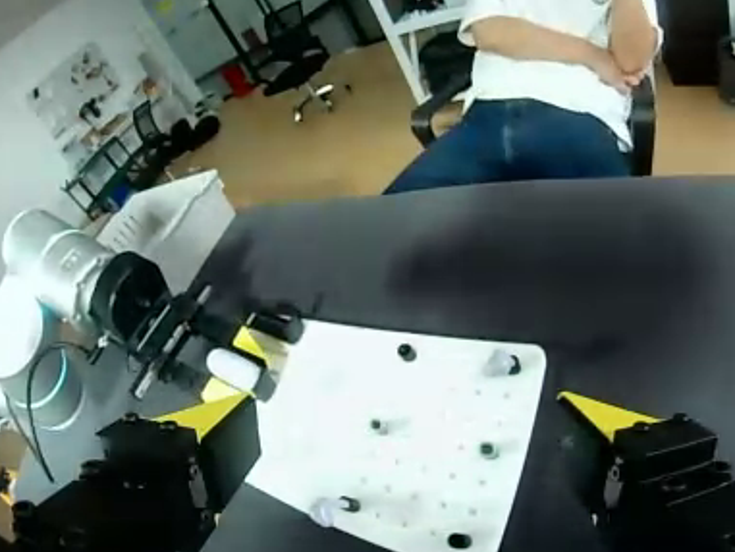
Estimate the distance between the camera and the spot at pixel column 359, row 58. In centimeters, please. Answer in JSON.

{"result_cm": 347.2}

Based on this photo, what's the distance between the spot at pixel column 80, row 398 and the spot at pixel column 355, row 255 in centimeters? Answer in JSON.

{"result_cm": 52.1}

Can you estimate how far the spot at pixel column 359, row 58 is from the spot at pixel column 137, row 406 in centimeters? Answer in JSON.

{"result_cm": 374.9}

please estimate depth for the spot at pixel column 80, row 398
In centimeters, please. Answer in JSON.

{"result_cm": 52.2}

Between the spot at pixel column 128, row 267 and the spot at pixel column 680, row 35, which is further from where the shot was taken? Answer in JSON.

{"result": "spot at pixel column 680, row 35"}

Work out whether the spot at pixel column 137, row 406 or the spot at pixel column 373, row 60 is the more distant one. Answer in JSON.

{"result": "spot at pixel column 373, row 60"}

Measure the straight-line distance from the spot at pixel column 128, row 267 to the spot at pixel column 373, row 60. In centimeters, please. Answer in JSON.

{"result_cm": 350.6}

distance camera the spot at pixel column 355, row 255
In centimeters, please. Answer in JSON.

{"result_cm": 42.2}

